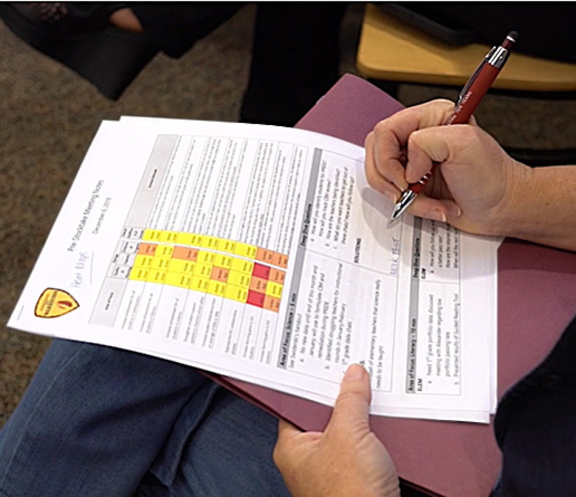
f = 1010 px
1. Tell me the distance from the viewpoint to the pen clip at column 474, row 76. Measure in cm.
60.3 centimetres
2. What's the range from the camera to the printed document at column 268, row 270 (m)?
0.590 metres
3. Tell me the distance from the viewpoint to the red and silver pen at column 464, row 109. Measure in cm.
61.0 centimetres
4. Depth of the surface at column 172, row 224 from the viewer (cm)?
60.3 centimetres
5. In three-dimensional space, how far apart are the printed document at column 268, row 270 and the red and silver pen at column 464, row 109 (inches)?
6.0 inches
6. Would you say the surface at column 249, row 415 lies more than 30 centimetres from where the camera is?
yes
